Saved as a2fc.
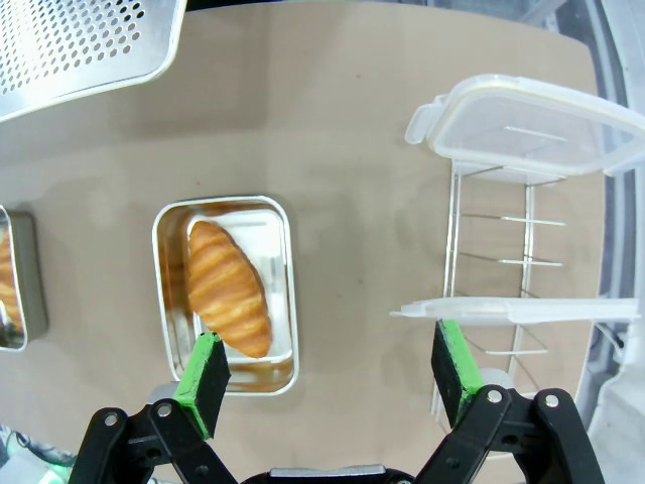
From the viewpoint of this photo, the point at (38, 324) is 37 cm away.
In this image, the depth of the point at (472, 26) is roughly 33 cm.
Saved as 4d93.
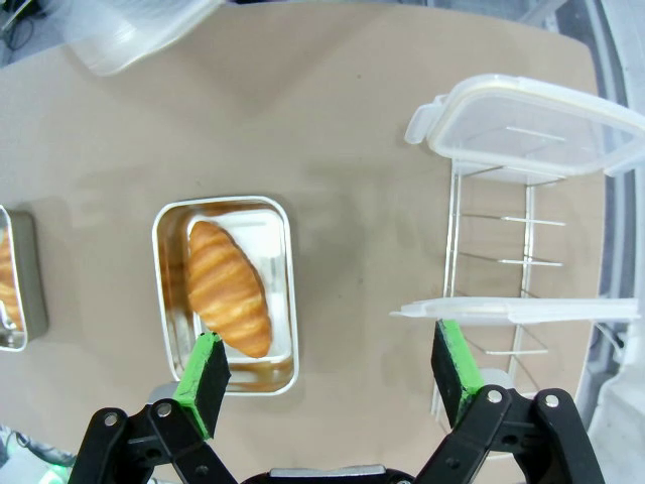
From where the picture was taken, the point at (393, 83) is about 35 cm away.
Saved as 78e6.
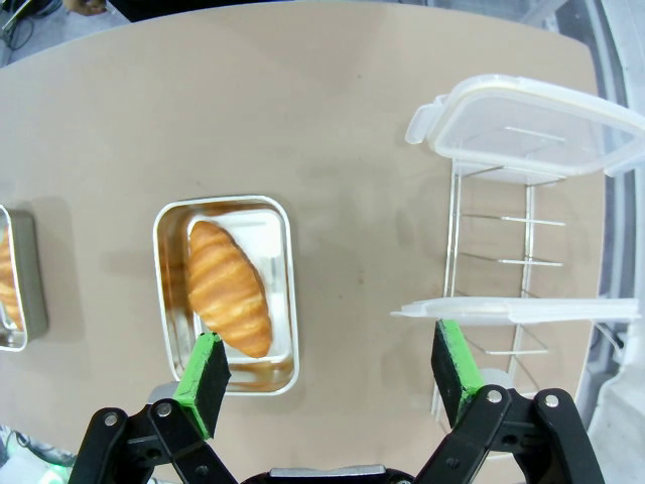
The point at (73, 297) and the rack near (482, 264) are 48 cm apart.
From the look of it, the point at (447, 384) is 11 cm from the camera.
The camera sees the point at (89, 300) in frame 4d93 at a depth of 38 cm.
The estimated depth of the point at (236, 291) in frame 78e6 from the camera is 33 cm.
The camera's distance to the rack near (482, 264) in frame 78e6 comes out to 36 cm.
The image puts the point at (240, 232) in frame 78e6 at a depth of 36 cm.
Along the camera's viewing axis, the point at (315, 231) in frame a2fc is 36 cm out.
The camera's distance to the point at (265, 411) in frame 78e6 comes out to 39 cm.
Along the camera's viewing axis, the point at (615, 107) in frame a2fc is 18 cm out.
